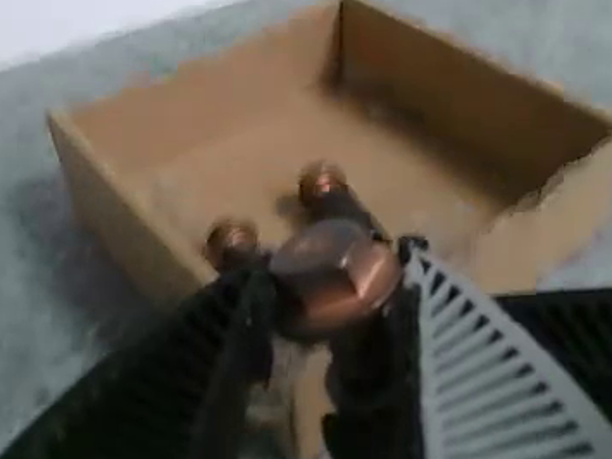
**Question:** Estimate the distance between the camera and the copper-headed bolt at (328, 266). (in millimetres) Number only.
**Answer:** 113

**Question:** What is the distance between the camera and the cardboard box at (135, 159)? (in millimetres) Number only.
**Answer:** 337

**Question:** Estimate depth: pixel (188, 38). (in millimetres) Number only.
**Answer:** 438

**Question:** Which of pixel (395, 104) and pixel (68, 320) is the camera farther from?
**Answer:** pixel (395, 104)

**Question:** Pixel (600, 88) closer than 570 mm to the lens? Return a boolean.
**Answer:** True

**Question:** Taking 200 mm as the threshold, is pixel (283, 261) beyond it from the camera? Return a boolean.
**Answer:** False

